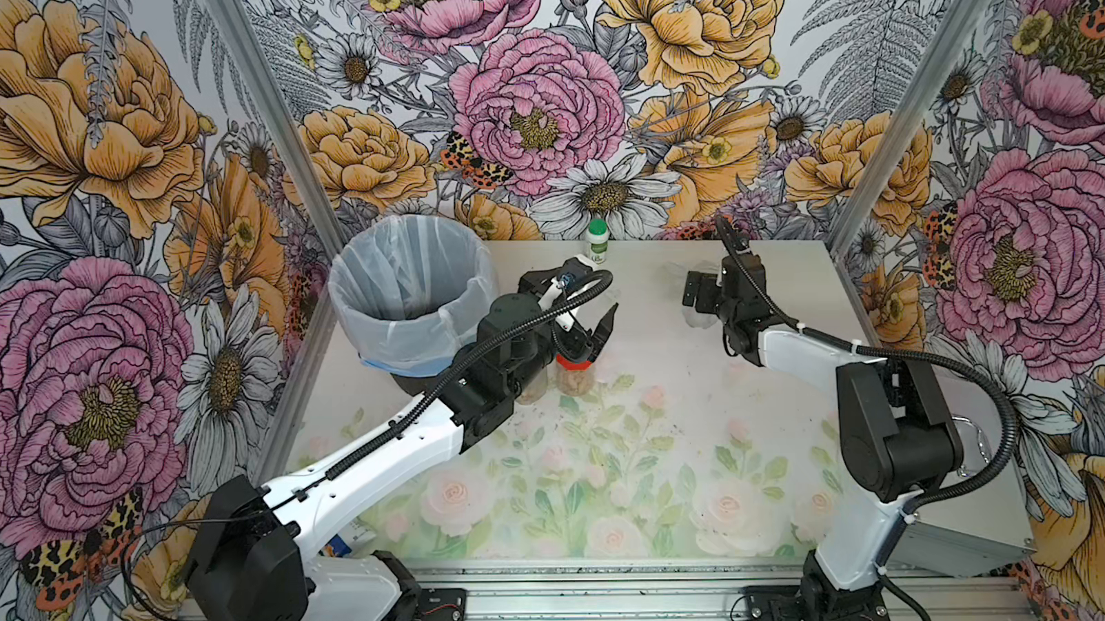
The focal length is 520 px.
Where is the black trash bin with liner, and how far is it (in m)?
(409, 293), 0.982 m
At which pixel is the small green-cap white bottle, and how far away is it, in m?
(598, 230), 1.149 m
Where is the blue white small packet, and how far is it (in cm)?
(335, 547), 78.7 cm
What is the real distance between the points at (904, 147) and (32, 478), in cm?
140.6
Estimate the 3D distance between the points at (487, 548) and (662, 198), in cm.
78.7
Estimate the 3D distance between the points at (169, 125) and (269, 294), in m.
0.348
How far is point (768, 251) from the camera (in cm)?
125.7
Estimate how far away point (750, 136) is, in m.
1.057
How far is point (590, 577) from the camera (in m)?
0.819
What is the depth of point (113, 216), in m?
0.649
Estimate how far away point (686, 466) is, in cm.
90.2
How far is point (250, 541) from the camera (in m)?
0.465
